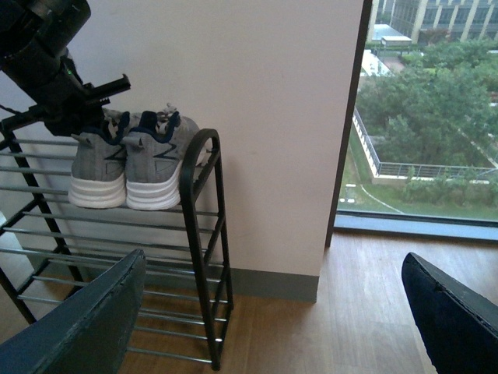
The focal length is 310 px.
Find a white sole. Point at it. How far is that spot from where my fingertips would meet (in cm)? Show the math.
Where the fingertips would meet: at (273, 260), depth ≈ 10.0 cm
White sole: at (87, 194), depth ≈ 43.5 cm
Forward = object depth − fingertip depth = 43.5 − 10.0 = 33.5 cm
Right of the fingertips ≈ -23.6 cm
Down from the fingertips ≈ -1.7 cm
Straight-line distance = √(forward² + right² + down²) = √(33.5² + (-23.6)² + (-1.7)²) = 41.0 cm
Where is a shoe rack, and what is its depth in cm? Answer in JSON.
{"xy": [70, 243], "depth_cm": 82.4}
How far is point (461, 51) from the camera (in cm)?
83.7
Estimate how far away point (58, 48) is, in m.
0.312
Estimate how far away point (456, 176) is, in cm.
106.7
